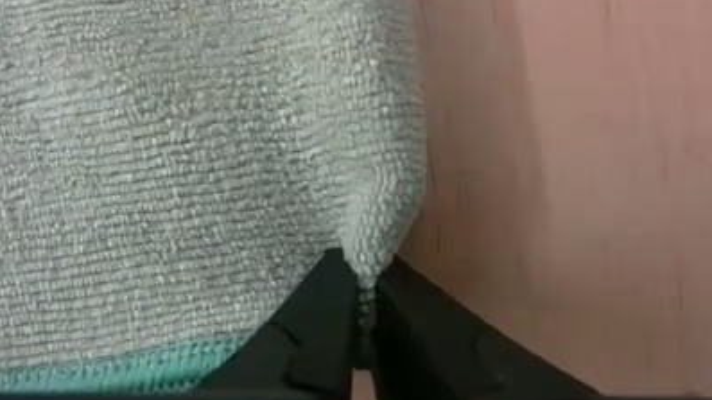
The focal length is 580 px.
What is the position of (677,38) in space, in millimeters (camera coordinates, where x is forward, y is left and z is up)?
(111, -60, 30)

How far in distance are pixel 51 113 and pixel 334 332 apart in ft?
0.233

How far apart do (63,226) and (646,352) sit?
0.112 meters

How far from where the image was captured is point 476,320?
0.252ft

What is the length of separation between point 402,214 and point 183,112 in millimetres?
44

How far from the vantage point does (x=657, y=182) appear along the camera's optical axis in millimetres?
112

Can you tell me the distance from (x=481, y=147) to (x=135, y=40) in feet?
0.223

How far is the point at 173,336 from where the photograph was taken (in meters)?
0.106

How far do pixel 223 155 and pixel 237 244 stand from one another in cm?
1.7

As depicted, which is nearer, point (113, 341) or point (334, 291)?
point (334, 291)

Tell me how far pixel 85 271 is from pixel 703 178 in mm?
117

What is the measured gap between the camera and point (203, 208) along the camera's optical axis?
10.5 centimetres

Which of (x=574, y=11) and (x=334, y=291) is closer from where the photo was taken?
(x=334, y=291)

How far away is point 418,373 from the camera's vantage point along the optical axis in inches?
2.74

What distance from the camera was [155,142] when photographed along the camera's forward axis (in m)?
0.104

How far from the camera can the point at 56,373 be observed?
105 mm

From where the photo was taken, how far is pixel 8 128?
10.4 centimetres

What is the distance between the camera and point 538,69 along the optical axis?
0.111m

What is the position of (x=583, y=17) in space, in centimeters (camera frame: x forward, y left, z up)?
(11.1, -4.3, 3.5)

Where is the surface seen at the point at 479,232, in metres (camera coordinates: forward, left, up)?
(0.112, -0.023, -0.006)
